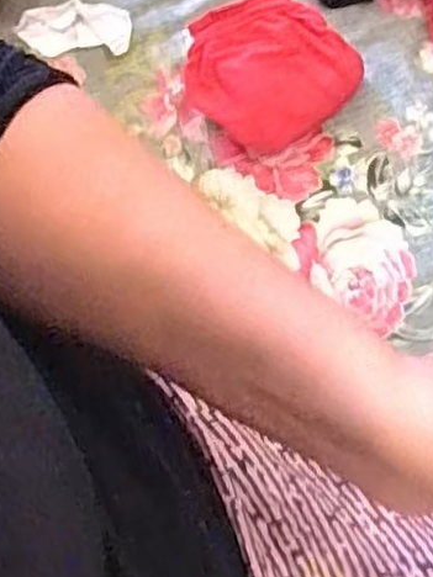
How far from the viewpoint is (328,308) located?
0.284 metres

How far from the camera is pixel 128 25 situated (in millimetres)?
549

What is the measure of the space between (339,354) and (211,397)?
53 mm

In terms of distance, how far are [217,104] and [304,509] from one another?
9.52 inches

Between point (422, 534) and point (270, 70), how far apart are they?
10.83 inches

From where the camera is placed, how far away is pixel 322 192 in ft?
1.653

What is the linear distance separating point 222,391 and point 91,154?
9.7 centimetres

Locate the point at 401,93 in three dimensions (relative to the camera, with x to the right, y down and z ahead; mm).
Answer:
(120, -127, 508)

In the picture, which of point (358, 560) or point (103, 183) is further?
point (358, 560)

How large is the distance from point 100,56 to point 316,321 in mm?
345

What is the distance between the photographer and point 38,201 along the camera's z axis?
0.289 m

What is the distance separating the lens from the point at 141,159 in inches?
11.89

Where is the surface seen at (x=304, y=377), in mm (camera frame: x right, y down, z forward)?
(29, 29, 273)

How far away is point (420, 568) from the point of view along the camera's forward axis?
1.254 feet

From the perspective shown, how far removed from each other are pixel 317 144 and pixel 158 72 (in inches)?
4.81

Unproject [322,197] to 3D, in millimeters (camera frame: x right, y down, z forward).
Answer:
(67, -57, 504)

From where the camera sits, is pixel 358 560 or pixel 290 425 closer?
pixel 290 425

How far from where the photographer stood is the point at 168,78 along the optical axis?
0.540 meters

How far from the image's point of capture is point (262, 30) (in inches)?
19.33

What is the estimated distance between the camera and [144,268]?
28.6cm
